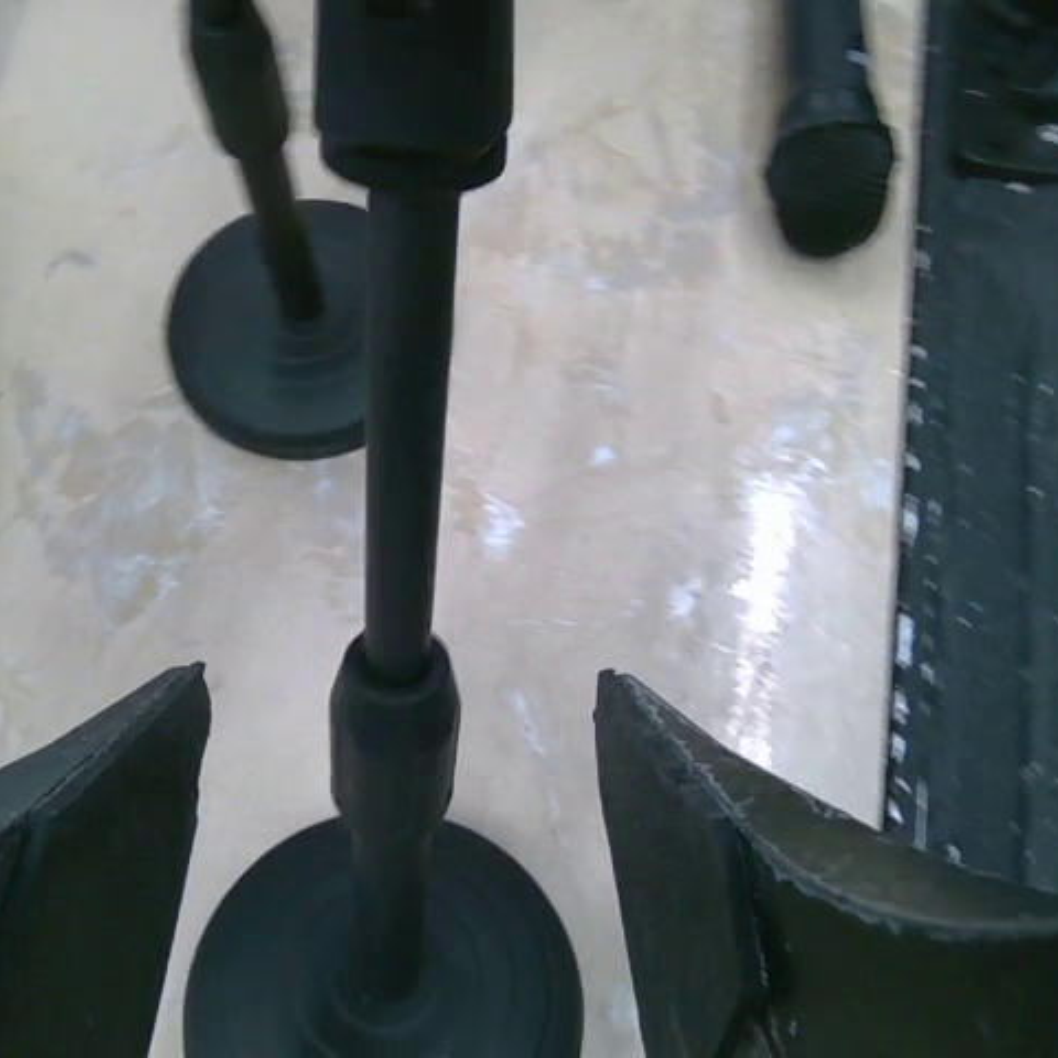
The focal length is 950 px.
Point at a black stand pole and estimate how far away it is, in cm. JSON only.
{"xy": [263, 320], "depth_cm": 35.5}
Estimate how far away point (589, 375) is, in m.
0.364
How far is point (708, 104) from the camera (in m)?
0.411
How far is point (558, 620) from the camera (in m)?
0.330
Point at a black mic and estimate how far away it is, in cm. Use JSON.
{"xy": [836, 153], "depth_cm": 34.7}
